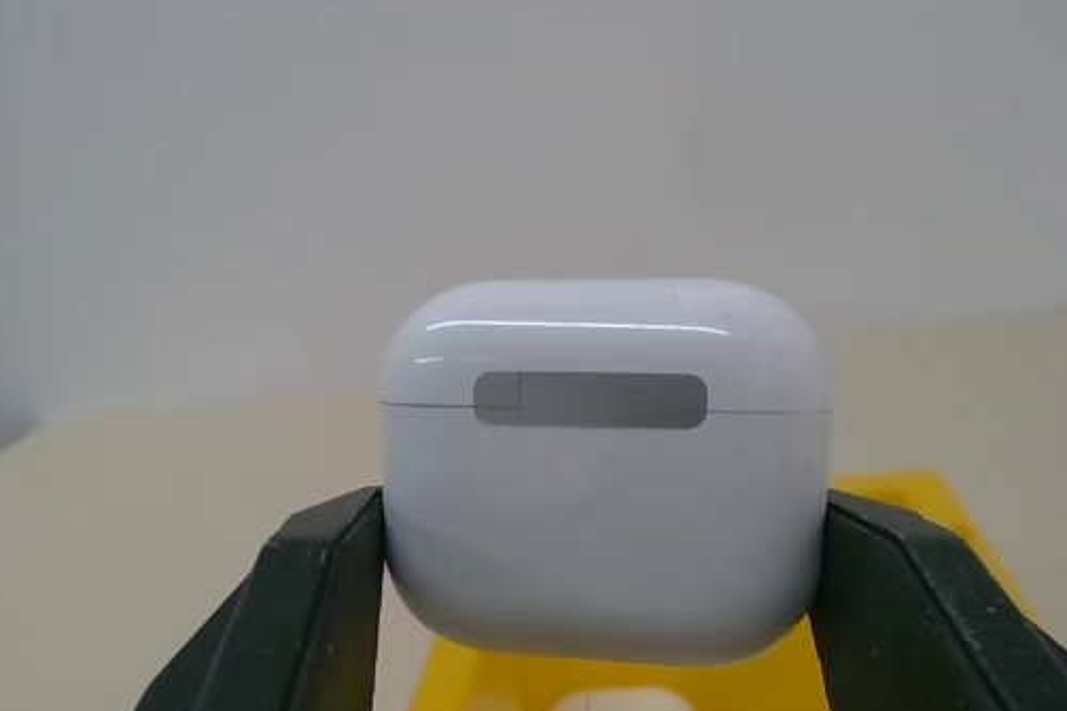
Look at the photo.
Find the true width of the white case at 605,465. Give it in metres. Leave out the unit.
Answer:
0.048
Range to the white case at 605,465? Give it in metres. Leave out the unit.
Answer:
0.088
